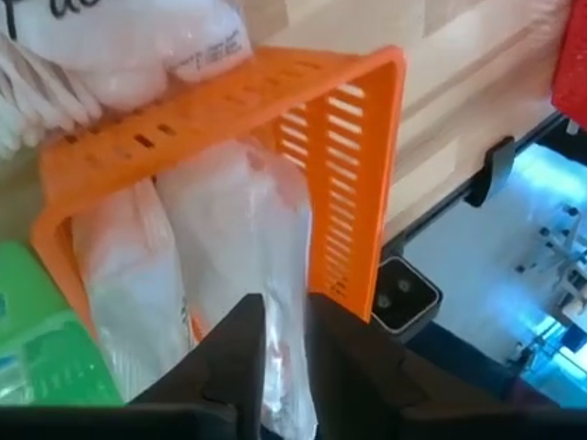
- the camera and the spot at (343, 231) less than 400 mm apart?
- yes
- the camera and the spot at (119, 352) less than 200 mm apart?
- yes
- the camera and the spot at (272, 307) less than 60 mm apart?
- no
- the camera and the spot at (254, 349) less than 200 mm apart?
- yes
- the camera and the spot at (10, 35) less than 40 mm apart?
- no
